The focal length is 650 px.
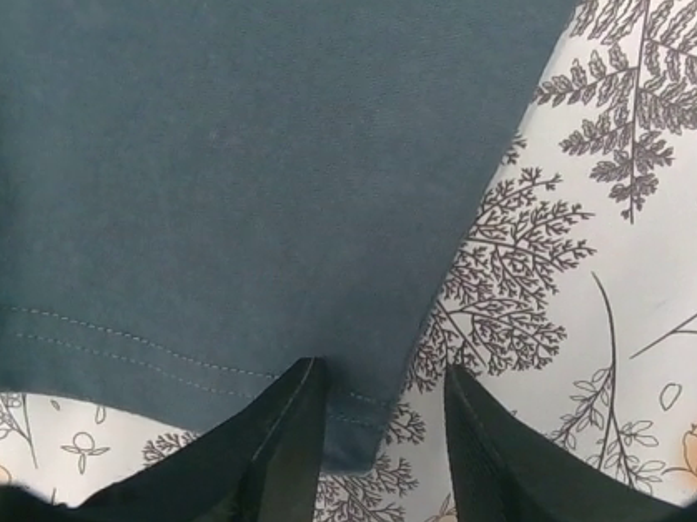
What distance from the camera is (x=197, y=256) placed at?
148mm

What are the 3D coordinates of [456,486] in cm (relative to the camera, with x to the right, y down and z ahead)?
(2.1, 4.4, 12.5)

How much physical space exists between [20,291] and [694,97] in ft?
0.493

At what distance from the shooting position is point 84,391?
163 millimetres

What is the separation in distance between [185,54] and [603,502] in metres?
0.112

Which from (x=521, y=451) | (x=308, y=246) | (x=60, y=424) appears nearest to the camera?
(x=521, y=451)

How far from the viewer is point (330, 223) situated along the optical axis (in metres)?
0.142

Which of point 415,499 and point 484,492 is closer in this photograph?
point 484,492

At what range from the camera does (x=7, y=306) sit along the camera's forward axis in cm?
15.4

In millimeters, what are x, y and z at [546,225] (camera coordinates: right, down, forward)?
(42, -7, 135)

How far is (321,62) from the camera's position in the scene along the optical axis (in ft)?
0.431

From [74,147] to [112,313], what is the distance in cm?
3.8

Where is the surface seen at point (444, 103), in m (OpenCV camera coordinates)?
(0.019, -0.031, 0.130)

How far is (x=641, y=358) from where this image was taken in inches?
5.55

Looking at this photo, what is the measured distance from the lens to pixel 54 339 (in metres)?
0.157

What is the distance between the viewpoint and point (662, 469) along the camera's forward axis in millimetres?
149

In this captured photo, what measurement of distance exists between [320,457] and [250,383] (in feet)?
0.079

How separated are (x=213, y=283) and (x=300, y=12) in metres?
0.061

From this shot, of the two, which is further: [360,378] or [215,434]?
[360,378]

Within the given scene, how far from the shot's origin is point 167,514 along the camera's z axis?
0.063 meters

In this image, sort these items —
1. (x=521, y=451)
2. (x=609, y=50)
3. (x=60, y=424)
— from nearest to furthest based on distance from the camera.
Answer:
(x=521, y=451), (x=609, y=50), (x=60, y=424)

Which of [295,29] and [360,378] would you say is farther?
[360,378]

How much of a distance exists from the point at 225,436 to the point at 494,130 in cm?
7.8
